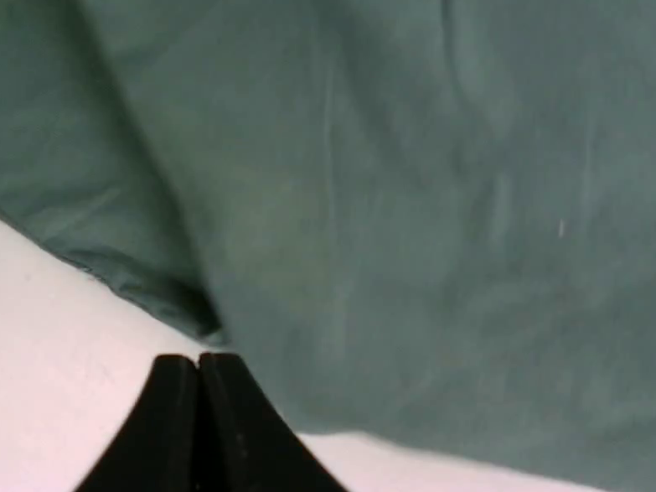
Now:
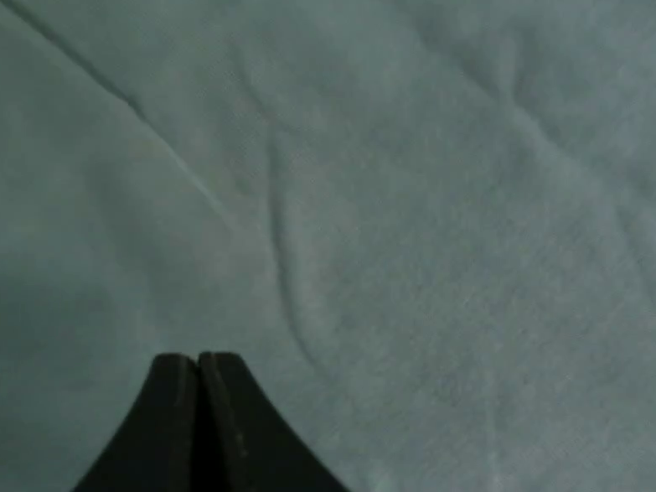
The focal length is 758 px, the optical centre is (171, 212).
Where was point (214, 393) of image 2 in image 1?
on the gripper
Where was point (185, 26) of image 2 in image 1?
out of view
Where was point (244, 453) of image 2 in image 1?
on the gripper
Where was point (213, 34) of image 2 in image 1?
out of view
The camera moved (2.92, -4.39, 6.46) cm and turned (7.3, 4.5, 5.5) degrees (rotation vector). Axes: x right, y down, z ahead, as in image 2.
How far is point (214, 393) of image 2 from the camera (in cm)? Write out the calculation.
Same point in image 1: it moves with the camera, so can't triangulate
Depth ≈ 9.9 cm
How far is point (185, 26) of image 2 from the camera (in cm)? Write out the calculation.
Same point in image 1: out of view, so can't triangulate
Depth ≈ 17.5 cm
